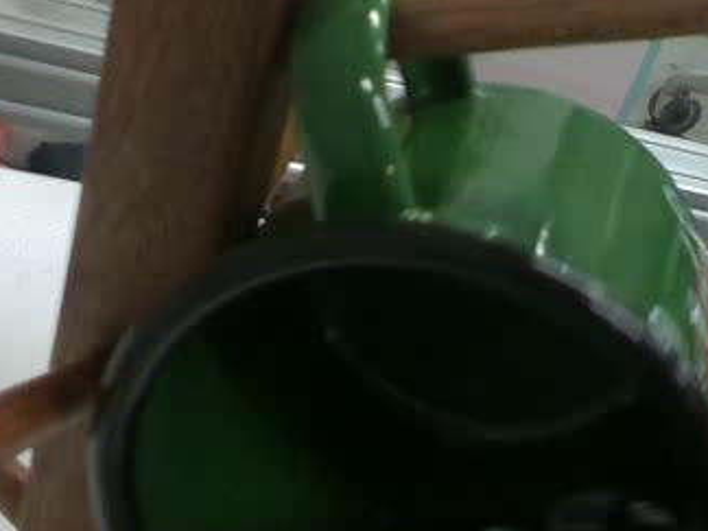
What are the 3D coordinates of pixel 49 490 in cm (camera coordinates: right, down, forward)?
(-5.5, 4.1, 24.8)

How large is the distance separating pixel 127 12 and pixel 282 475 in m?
0.07

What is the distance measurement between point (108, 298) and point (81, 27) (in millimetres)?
631

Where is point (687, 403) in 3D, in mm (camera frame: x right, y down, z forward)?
(38, 16, 149)

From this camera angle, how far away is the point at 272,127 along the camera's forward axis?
190mm

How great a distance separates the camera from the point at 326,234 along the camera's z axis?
0.15 m

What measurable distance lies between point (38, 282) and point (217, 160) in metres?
0.38

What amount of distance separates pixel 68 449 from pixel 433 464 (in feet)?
0.21

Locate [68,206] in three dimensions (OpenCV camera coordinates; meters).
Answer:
(-0.124, -0.026, 0.597)

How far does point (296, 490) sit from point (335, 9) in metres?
0.08

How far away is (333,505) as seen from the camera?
20.9 cm

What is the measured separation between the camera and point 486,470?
21.6 cm

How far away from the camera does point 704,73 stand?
6.802 ft

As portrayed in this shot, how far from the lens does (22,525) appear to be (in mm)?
261

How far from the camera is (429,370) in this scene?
0.22 meters

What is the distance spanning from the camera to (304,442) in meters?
0.21

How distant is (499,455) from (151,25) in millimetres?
90

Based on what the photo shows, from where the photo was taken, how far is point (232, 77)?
0.18 metres

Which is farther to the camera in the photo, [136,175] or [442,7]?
[136,175]

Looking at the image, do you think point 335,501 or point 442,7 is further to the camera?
point 335,501
